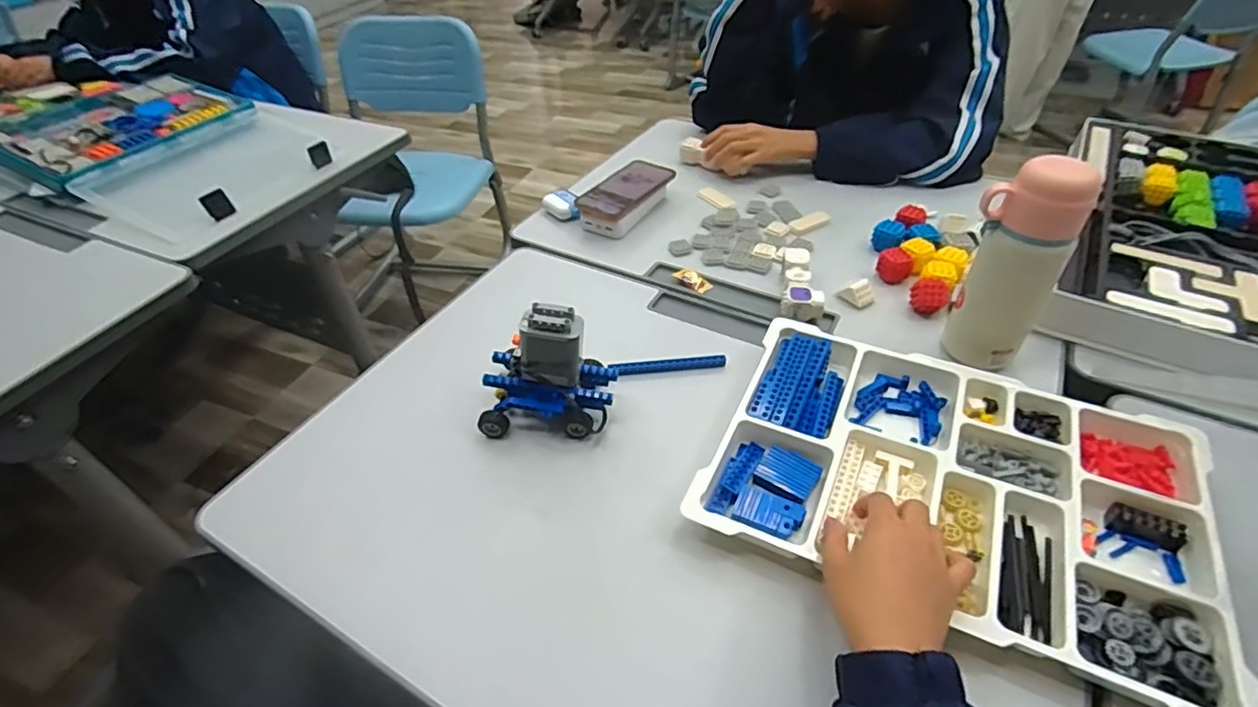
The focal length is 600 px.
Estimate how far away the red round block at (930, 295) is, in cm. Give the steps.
Opposite edges: (908, 297), (950, 297)
True size ≈ 4.9 cm
Size in the image = 950 - 908 = 42 px
Distance from the camera = focal length · true size / size in the image = 600 · 4.9 / 42 = 70.0 cm
